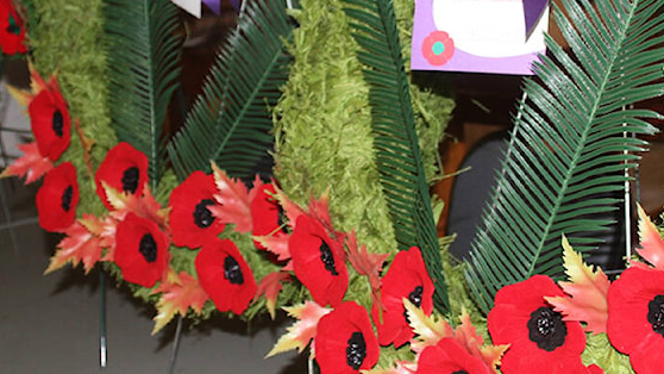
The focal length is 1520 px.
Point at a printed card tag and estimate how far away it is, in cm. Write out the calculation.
Position in the image: (474, 30)
Edges: (415, 23), (544, 38)
Span in pixels = √((544 − 415)² + (38 − 23)²) = 130 px
Actual span ≈ 9.0 cm
Depth = focal length × actual span ÷ span in pixels = 1520 × 9.0 ÷ 130 = 105.2 cm
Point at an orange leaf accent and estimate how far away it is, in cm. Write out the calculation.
Position in the image: (582, 292)
Edges: (564, 237), (594, 331)
Span in pixels = √((594 − 564)² + (331 − 237)²) = 99 px
Actual span ≈ 6.4 cm
Depth = focal length × actual span ÷ span in pixels = 1520 × 6.4 ÷ 99 = 98.3 cm
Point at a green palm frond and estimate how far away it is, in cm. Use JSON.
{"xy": [602, 68], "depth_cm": 102.3}
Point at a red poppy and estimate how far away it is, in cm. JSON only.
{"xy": [656, 324], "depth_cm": 97.0}
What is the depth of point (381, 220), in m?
1.16
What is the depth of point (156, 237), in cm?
133.2
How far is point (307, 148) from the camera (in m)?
1.18
